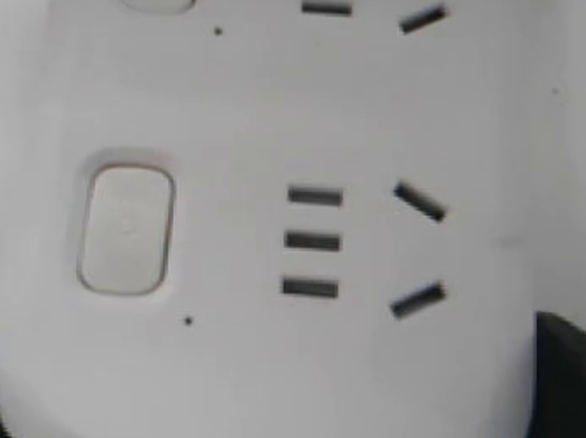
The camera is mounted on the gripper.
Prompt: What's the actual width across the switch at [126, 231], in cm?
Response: 1.0 cm

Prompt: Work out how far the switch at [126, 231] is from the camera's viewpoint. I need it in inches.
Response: 4.0 in

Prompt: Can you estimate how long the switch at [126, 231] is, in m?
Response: 0.016 m

